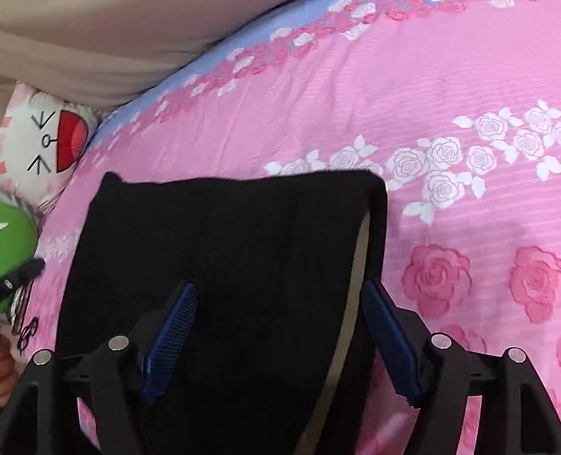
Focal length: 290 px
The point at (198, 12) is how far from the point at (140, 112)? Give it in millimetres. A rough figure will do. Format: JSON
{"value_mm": 278}
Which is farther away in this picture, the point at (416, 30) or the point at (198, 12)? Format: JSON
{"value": "point at (198, 12)"}
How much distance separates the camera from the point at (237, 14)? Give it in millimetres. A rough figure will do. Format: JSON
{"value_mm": 399}
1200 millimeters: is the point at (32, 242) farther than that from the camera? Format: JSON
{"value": false}
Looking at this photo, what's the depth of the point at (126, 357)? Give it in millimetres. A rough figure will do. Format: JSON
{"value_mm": 70}
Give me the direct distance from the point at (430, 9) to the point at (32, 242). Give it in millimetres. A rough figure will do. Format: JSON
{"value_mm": 1071}
